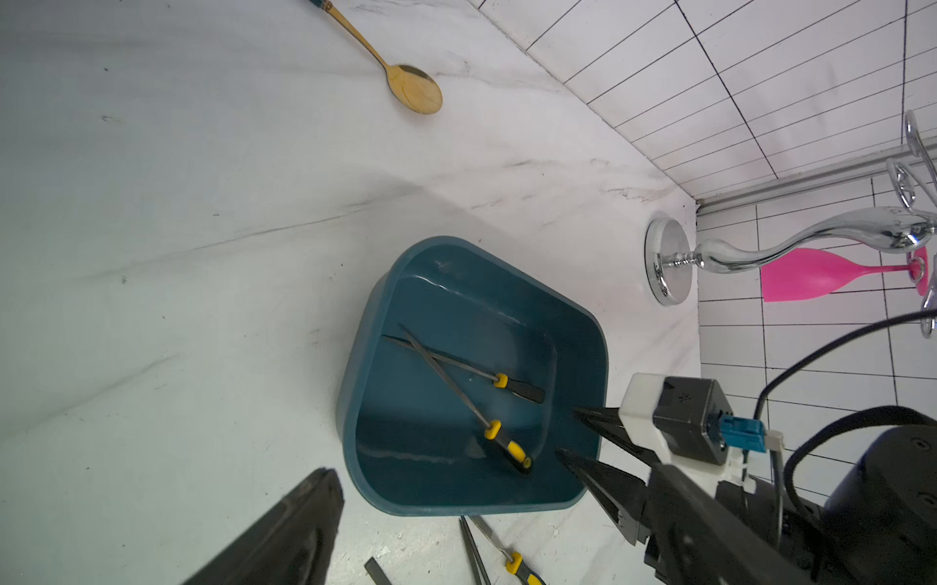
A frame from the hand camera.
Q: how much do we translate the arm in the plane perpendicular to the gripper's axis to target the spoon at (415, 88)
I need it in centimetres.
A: 5.9 cm to the left, 10.8 cm up
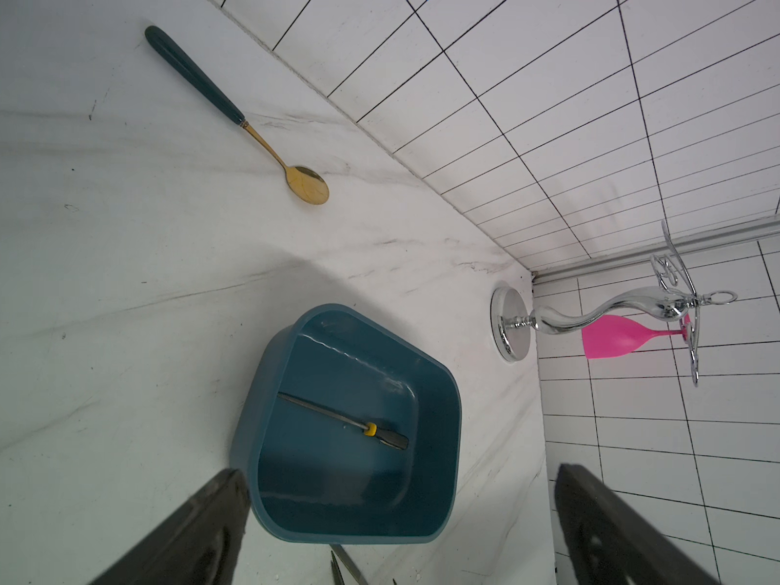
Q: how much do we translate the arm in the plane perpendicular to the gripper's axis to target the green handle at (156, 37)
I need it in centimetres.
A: 19.2 cm to the left, 14.2 cm up
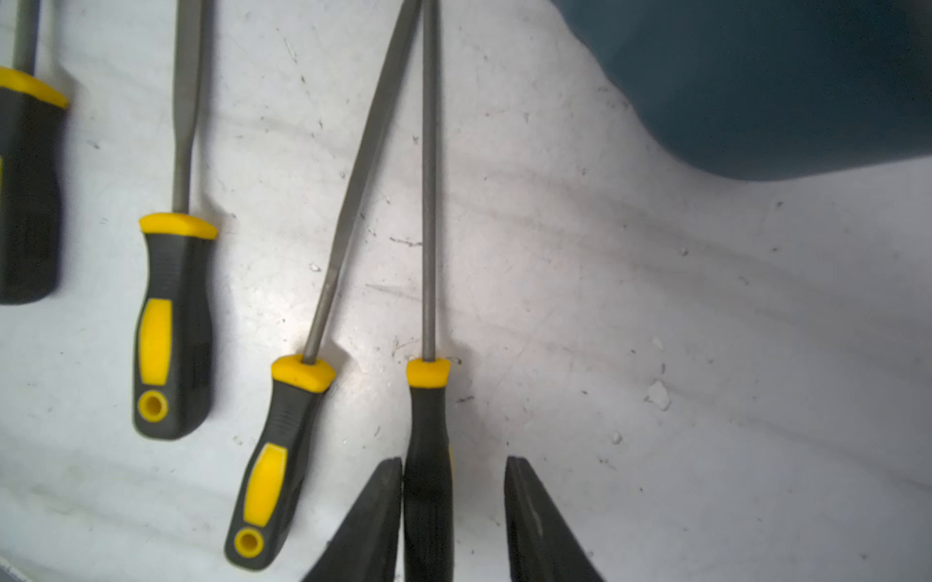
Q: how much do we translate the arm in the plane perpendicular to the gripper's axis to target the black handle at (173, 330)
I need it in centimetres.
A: 8.0 cm to the left, 3.8 cm up
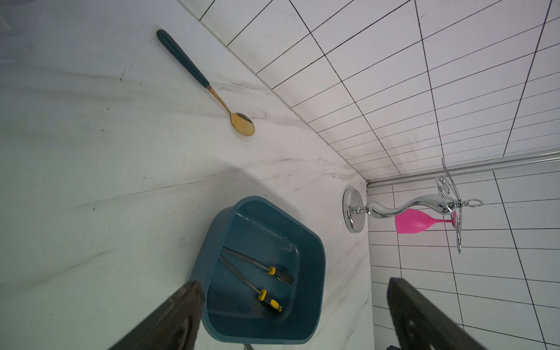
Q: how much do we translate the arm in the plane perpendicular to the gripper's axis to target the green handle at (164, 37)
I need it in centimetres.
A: 17.8 cm to the left, 12.7 cm up
